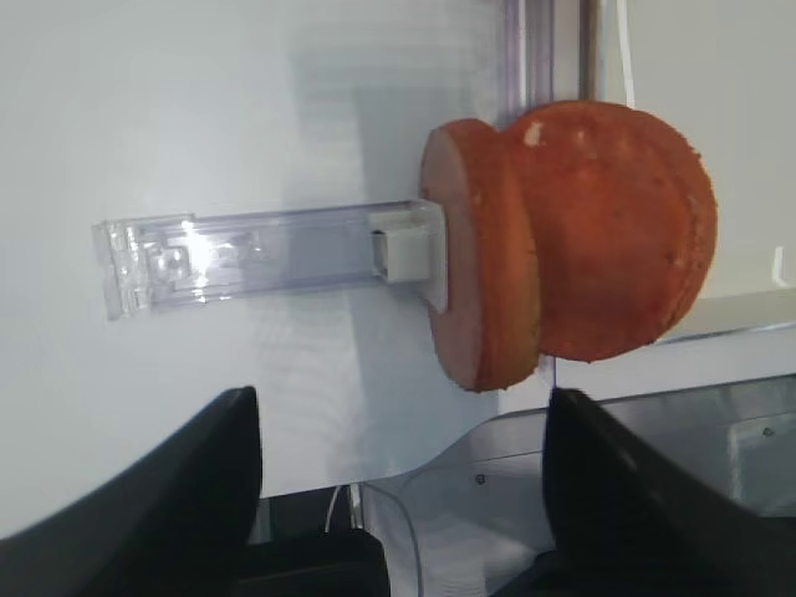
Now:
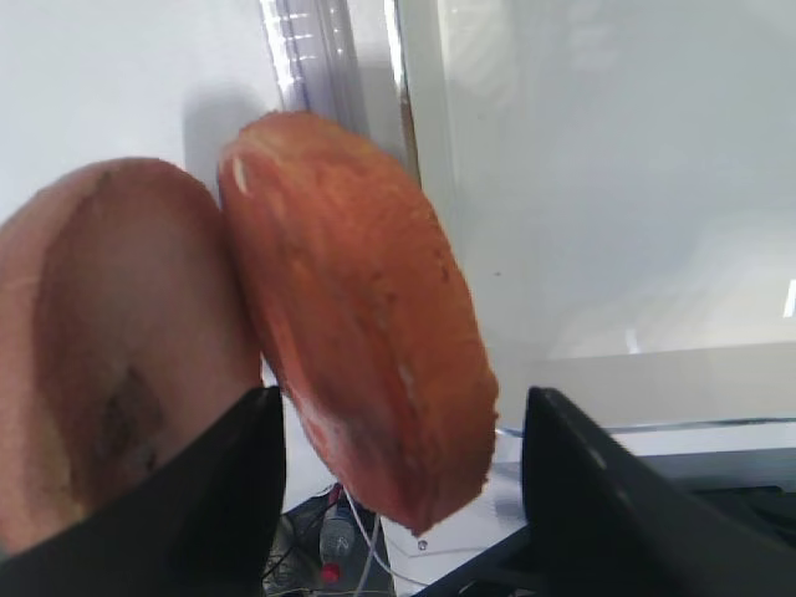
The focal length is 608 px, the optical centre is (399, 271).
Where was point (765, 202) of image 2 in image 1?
[756, 196]
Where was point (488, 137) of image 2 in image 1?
hidden
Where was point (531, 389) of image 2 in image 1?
on the gripper
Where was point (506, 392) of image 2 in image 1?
hidden
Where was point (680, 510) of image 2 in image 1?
on the gripper
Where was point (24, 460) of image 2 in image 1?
[521, 230]
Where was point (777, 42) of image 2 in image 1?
[757, 104]
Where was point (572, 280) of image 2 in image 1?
hidden
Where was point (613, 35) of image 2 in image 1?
[679, 94]
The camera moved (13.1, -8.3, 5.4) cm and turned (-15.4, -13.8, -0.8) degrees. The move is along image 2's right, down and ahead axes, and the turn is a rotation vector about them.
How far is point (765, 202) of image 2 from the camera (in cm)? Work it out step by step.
Same point in image 1: (756, 196)
Lens distortion: small
Without the rotation = (756, 196) rotated by (15.4, 13.8, 0.8) degrees = (1039, -10)
Parallax in x = 1039 - 765 = 274 px
Pixels from centre = 1039 - 399 = 640 px
Depth = (focal length * move right - pixels from centre * move ahead) / parallax = (608 * 13.1 - 640 * 5.4) / 274 = (7964.8 - 3456) / 274 = 4508.8 / 274 = 16.5 cm
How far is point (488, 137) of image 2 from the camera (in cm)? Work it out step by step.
Same point in image 1: hidden, so can't triangulate
Depth by eye ≈ 16.4 cm
